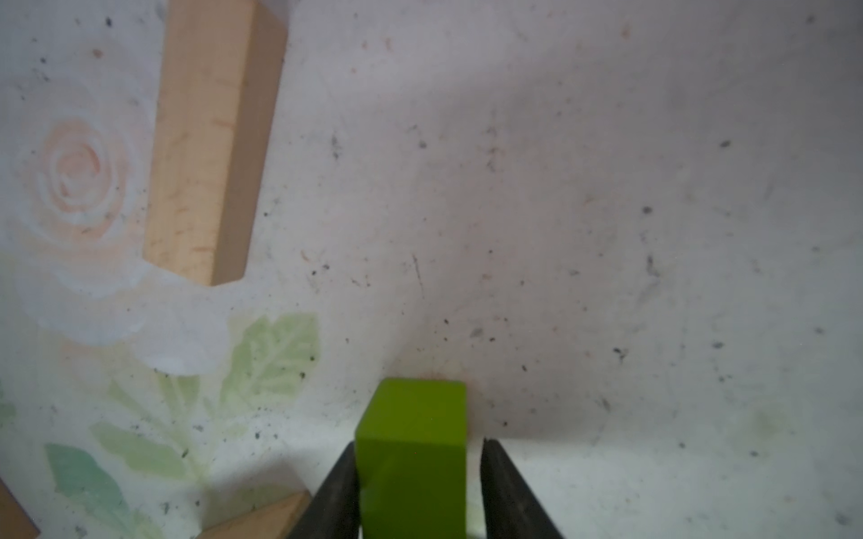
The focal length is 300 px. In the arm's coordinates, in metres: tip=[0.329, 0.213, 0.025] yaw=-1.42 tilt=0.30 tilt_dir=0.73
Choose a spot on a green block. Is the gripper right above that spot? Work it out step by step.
Green block: pixel (414, 448)
Where the gripper would land: (419, 458)
Error right in the picture ~ 0.001 m
Error up in the picture ~ 0.016 m
Picture right, in the arm's axes = (cos(yaw), sin(yaw)) = (cos(-1.42), sin(-1.42)) = (0.150, -0.989)
Picture up, in the arm's axes = (-sin(yaw), cos(yaw)) = (0.989, 0.150)
Move = error right * picture right + error up * picture up = 0.001 * (0.150, -0.989) + 0.016 * (0.989, 0.150) = (0.016, 0.001) m
New position = tip + move = (0.329, 0.213) + (0.016, 0.001) = (0.345, 0.214) m
Distance to move = sqrt(0.016**2 + 0.001**2) = 0.016 m
Lined up (within 0.02 m)? 0.016 < 0.02, so yes
